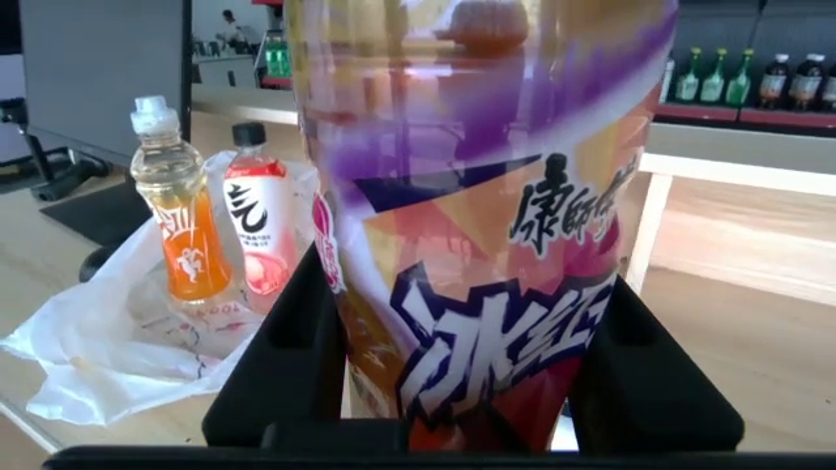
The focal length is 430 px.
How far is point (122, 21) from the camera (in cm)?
57.8
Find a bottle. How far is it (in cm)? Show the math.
Location: (256, 183)
Edges: (234, 223), (292, 209)
Size in the image = √((292 - 234)² + (223 - 209)²) = 60 px
Actual size ≈ 5.4 cm
Depth = focal length × actual size / size in the image = 430 × 5.4 / 60 = 38.7 cm
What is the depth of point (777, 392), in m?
0.363
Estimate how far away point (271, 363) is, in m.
0.077
